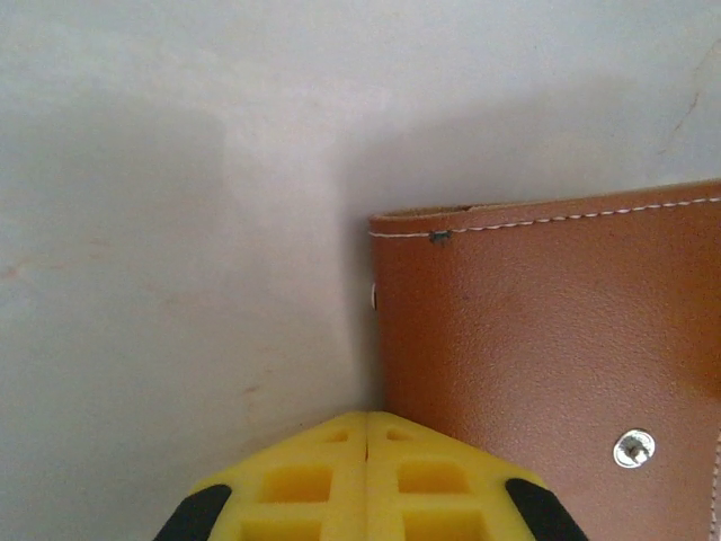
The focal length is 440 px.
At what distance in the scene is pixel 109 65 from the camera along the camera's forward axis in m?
0.063

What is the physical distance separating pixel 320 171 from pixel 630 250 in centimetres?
5.9

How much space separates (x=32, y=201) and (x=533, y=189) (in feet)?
0.323

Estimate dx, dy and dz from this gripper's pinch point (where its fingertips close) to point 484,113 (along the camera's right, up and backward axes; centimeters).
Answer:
(2.5, 6.8, -0.1)

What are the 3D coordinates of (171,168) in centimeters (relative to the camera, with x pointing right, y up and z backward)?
(-3.0, 1.6, -7.0)

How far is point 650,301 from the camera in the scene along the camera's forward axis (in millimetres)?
84

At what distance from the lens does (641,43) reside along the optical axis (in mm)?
112

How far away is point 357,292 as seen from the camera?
90 millimetres

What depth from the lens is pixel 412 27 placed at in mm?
83

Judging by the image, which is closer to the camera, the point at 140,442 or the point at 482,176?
the point at 140,442

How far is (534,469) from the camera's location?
89mm

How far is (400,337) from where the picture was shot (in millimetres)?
82

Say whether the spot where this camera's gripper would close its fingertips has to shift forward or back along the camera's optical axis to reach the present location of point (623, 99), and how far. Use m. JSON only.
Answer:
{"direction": "forward", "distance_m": 0.020}

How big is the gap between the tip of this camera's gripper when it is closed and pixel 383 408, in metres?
0.006

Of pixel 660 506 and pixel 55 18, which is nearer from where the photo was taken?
pixel 55 18

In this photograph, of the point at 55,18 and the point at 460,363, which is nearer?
the point at 55,18

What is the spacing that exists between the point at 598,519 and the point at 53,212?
11.9 centimetres

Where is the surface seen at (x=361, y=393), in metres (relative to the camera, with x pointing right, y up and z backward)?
(0.000, -0.027, -0.095)

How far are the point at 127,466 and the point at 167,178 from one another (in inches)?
1.96

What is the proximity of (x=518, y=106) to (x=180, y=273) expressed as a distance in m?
0.079

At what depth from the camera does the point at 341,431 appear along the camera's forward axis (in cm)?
8.1

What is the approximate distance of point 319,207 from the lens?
82mm

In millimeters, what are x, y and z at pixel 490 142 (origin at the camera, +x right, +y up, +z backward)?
(28, 28, -97)

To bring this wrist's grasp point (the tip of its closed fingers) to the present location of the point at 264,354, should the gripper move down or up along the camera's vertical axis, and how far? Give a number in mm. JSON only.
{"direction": "up", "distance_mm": 19}

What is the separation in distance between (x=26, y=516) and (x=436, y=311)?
0.245 feet
